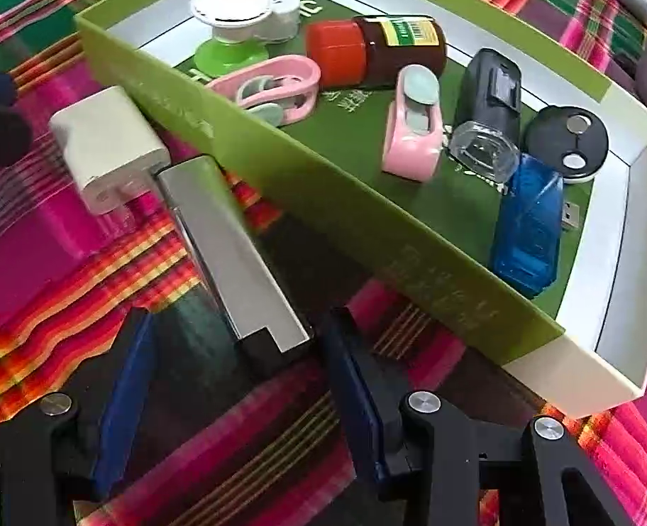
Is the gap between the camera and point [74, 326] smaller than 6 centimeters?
No
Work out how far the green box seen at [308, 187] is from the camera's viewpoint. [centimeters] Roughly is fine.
13 centimeters from the camera.
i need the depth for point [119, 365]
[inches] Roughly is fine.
Somewhere near 3 inches.
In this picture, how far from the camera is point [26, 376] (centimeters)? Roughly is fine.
11 centimeters, roughly.
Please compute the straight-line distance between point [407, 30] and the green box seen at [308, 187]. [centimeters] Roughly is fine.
Around 9 centimeters.
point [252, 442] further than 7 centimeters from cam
Yes
